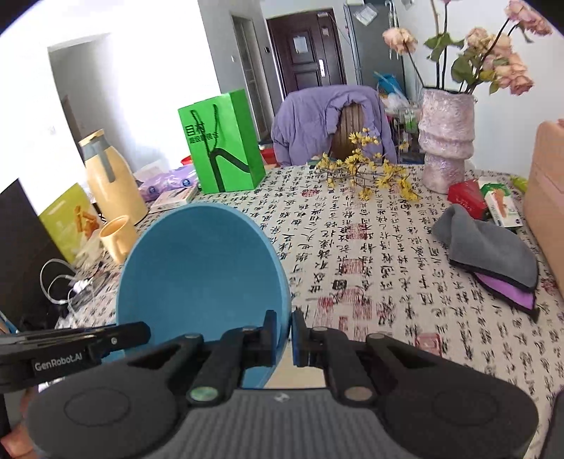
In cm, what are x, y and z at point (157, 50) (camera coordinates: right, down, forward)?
(-142.8, -232.7, 204.8)

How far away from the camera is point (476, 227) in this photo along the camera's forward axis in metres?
0.322

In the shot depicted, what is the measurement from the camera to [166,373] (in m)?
0.062

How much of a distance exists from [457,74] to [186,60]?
287.8cm

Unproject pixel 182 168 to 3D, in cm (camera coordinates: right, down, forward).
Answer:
(-32.4, -28.1, 77.7)

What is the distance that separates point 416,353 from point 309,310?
0.285 metres

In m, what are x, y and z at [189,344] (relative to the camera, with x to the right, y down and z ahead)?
(-0.031, 0.030, 0.081)

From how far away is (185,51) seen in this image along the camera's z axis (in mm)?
2044

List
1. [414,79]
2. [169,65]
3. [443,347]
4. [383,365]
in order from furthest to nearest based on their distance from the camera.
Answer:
[169,65], [414,79], [443,347], [383,365]

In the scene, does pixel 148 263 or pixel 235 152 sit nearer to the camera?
pixel 148 263

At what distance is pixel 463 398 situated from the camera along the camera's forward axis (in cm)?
4.6

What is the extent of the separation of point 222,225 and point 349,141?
1.104 m

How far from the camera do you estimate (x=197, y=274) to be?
0.190 m

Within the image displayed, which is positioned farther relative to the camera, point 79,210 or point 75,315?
point 79,210

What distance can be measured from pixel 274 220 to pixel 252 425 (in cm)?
51.0

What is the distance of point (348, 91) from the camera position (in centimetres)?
99.3

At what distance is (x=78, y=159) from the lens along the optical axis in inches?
81.87

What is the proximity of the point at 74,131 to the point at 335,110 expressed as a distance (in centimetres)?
429.7

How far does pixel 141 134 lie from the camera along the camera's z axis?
2.855m

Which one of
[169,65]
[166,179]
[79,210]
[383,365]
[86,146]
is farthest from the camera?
[169,65]

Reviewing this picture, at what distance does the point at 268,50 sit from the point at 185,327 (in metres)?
4.828

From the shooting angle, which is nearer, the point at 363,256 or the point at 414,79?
the point at 363,256

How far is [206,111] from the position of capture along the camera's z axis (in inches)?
22.09
